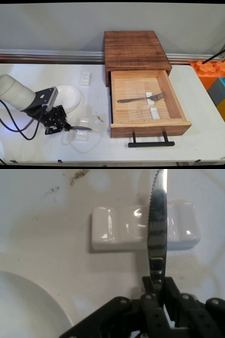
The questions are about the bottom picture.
1. Compared with the white plate @ (19, 313), is the steel knife @ (157, 232) closer to the camera?
yes
2. Compared with the point at (35, 297), is the point at (147, 203) closer to the camera?
no
3. Tell me the distance from the viewpoint to the point at (146, 183). No need to be exact.
Somewhere near 232 mm.
4. How far is the point at (124, 252) from me, looking through this camera? No need to be exact.
Roughly 218 mm.
